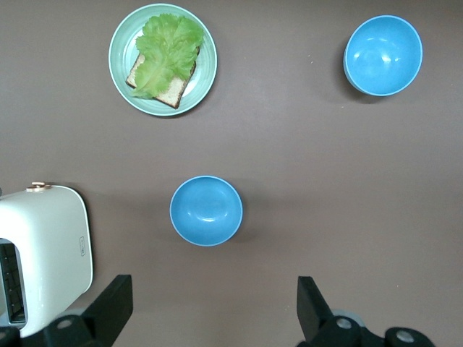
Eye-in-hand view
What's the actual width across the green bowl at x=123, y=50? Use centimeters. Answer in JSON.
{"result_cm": 19.9}
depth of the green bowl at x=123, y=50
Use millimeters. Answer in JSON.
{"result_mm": 518}
